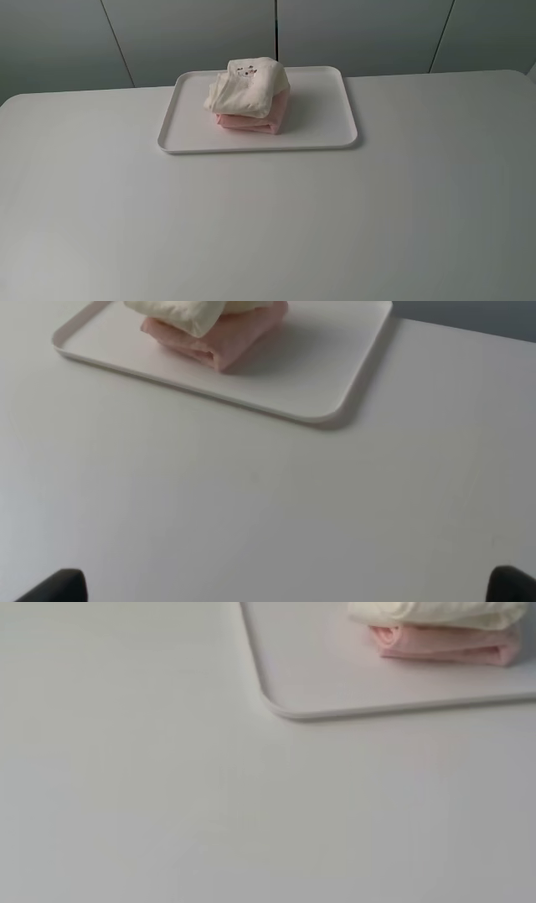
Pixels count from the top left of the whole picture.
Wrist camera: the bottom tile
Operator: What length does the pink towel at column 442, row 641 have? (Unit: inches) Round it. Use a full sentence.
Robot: Measured along its longest side, the pink towel at column 442, row 641 is about 5 in.
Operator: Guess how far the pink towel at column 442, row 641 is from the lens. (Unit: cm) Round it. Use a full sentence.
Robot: From where the picture was taken, the pink towel at column 442, row 641 is about 55 cm away.
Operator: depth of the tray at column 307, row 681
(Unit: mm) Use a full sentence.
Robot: Looking through the camera, the tray at column 307, row 681 is about 551 mm away.
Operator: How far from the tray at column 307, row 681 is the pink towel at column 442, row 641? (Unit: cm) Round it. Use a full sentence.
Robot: The real-world distance between the pink towel at column 442, row 641 and the tray at column 307, row 681 is approximately 12 cm.
